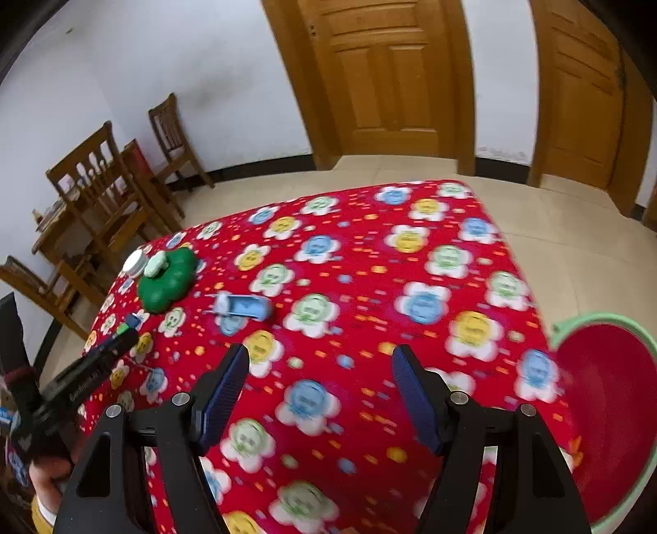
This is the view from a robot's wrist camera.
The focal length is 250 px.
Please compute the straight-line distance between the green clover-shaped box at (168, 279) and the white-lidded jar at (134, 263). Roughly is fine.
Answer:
8 cm
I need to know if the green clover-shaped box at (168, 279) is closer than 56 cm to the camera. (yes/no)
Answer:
yes
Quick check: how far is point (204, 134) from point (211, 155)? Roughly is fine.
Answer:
19 cm
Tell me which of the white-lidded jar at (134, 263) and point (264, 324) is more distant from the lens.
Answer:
the white-lidded jar at (134, 263)
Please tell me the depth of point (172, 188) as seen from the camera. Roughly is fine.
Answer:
209 cm
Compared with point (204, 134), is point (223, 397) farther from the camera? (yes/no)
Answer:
no
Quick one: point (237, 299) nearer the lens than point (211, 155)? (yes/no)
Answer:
yes
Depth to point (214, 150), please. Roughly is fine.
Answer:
165 cm
